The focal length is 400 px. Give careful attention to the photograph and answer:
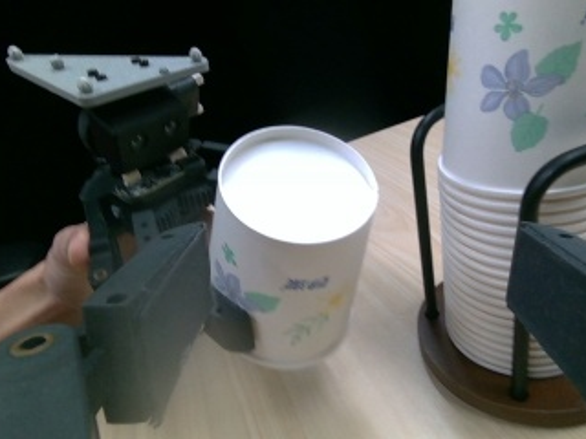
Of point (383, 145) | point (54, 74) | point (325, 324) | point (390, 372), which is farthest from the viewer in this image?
point (383, 145)

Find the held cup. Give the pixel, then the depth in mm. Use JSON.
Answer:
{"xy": [293, 247], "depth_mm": 119}

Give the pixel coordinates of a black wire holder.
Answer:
(575, 156)

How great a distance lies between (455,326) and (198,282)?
0.527 ft

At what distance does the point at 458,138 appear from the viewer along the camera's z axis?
15.3 centimetres

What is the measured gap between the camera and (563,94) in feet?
0.408

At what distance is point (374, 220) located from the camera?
36.0cm

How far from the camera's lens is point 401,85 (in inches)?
31.15

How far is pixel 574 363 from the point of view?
70 mm

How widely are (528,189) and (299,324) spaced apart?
91 millimetres

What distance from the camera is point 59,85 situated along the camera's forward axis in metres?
0.174

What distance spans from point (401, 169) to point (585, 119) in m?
0.314

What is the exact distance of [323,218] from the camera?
0.412 ft

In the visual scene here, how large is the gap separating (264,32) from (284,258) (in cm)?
63.2

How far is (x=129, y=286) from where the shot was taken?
2.72 inches

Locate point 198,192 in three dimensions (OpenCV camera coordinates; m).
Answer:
(-0.050, -0.014, 0.217)

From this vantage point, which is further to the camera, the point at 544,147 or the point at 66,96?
the point at 66,96

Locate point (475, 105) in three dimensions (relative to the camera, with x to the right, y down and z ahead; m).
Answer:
(0.067, -0.042, 0.141)

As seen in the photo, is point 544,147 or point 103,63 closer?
point 544,147
